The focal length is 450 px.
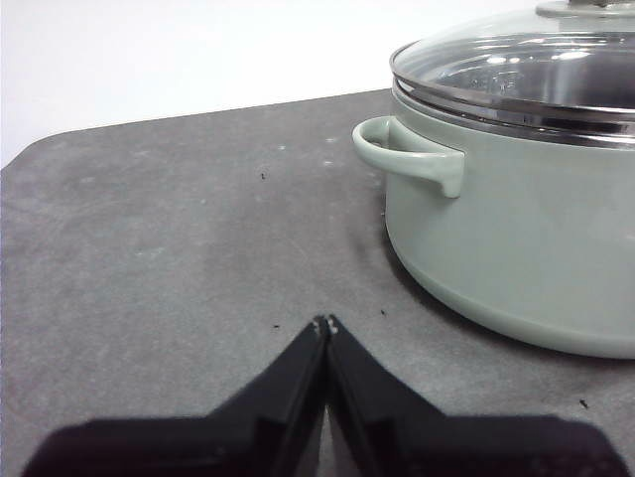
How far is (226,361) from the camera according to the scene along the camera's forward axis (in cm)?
28.0

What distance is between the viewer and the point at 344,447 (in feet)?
0.308

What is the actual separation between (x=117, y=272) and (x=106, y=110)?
0.448 metres

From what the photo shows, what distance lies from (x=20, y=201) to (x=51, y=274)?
186mm

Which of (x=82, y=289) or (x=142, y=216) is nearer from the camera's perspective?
(x=82, y=289)

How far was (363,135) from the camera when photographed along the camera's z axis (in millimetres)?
254

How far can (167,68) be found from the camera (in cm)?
69.6

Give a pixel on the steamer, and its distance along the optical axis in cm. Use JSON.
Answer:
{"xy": [516, 230], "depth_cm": 21.6}

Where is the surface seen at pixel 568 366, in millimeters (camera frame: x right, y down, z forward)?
(136, 71, 254)

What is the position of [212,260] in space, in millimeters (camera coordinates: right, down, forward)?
(-93, 18, 374)

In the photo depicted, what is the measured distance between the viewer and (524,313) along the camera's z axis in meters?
0.235

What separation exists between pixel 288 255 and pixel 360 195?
4.63 inches

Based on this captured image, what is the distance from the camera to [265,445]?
60mm

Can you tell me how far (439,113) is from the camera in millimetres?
226

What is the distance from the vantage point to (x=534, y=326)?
0.772ft

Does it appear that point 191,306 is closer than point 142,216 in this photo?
Yes

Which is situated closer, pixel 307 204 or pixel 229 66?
pixel 307 204

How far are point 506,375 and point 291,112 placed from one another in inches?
21.45
